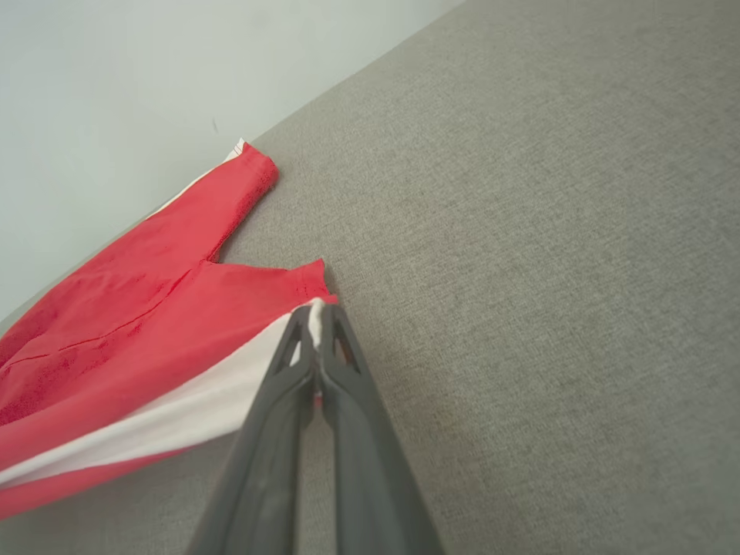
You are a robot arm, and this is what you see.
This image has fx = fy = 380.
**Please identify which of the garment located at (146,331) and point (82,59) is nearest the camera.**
garment located at (146,331)

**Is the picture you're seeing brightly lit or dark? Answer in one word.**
Bright

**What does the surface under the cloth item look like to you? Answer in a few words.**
Flat, grey and fabric-like

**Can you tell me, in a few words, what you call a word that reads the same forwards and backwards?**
A palindrome

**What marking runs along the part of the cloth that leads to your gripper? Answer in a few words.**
A white stripe

